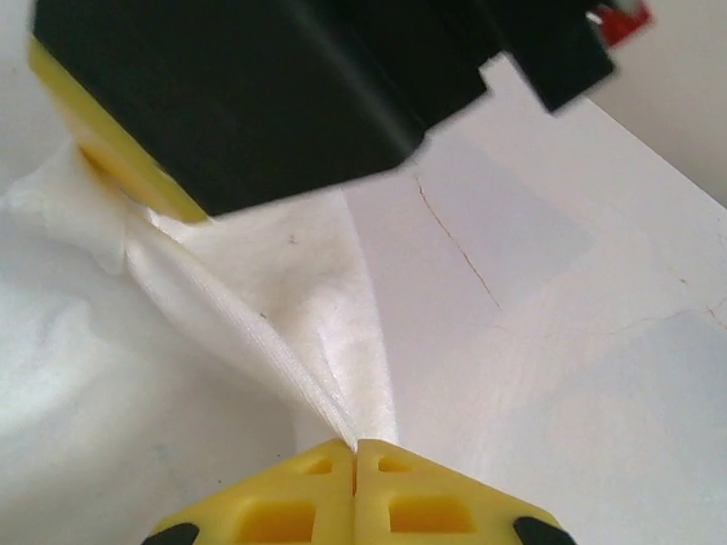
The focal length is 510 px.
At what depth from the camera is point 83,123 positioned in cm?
8.2

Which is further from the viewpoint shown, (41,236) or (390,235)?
(390,235)

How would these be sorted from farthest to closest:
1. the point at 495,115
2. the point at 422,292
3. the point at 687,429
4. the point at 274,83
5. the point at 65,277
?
the point at 495,115 → the point at 687,429 → the point at 422,292 → the point at 65,277 → the point at 274,83

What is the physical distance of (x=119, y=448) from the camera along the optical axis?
10.8 centimetres

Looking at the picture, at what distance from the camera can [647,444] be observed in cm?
20.0

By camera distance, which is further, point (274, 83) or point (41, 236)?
point (41, 236)

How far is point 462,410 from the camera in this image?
163 mm

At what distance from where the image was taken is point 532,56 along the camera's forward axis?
6.1 cm

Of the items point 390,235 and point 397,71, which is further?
point 390,235

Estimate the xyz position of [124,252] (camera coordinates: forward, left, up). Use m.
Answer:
(0.128, 0.061, 0.005)

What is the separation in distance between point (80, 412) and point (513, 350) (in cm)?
14.5

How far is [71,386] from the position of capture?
0.111m

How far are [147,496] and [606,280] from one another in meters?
0.235

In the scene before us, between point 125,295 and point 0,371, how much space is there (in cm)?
3.3

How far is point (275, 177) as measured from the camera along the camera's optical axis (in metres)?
0.079

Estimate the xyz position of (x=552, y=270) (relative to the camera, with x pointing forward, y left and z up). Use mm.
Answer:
(242, -89, 1)

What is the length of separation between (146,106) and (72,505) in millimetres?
79

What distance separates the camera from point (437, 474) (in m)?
0.076

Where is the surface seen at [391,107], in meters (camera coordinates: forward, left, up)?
(0.071, -0.004, 0.023)

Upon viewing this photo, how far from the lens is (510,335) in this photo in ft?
0.649

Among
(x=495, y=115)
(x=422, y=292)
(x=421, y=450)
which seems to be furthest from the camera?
(x=495, y=115)

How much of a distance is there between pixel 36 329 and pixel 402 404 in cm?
9.9

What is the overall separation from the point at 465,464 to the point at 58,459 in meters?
0.107
